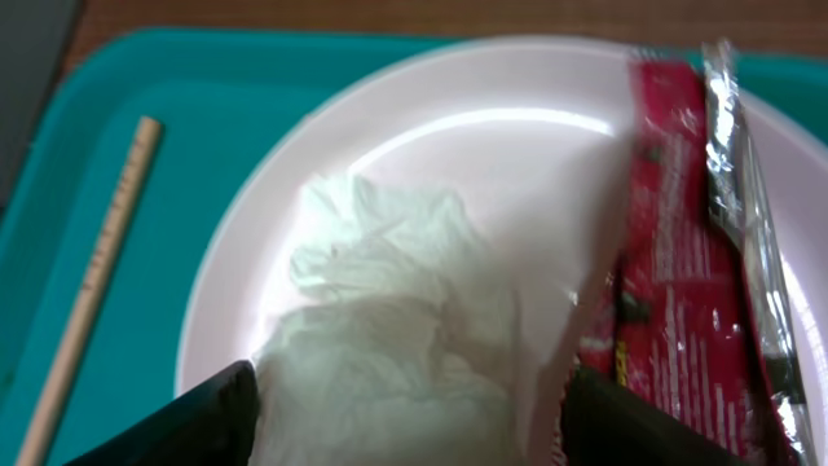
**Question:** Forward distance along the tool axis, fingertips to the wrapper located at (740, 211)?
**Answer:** 0.01 m.

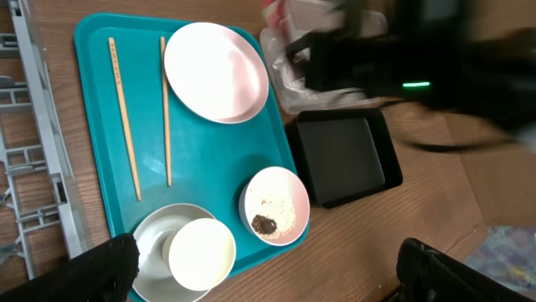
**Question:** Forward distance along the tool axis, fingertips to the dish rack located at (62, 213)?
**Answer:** 0.12 m.

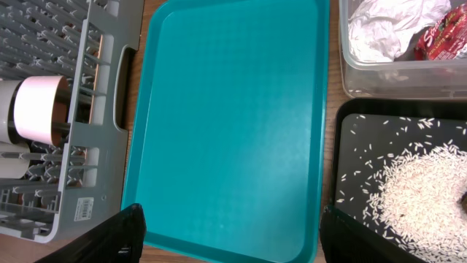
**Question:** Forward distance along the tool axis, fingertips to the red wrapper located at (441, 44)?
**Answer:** 0.22 m.

